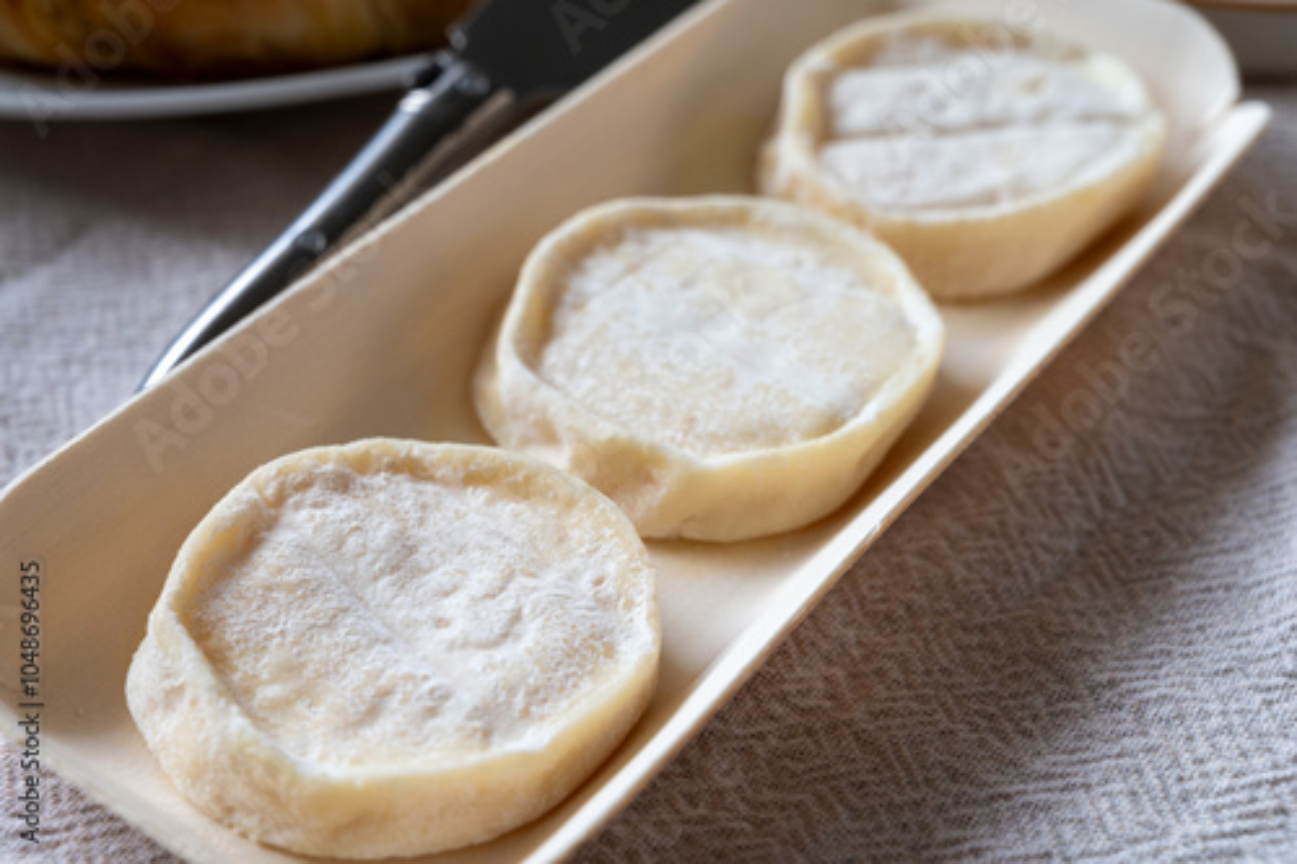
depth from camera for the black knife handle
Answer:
33.8 centimetres
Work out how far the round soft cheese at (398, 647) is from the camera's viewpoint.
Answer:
26.6 centimetres
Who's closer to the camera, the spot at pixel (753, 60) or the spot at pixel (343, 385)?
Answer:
The spot at pixel (343, 385)
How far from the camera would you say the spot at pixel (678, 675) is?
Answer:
28.3 centimetres
